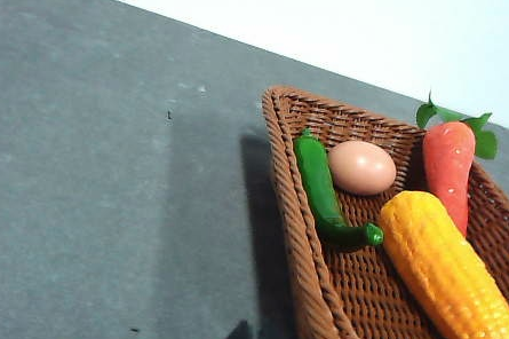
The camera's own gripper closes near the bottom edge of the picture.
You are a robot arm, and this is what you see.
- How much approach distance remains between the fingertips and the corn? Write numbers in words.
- Eighteen centimetres
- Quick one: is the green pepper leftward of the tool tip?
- No
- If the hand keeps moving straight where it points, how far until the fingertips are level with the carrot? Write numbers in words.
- Thirty centimetres
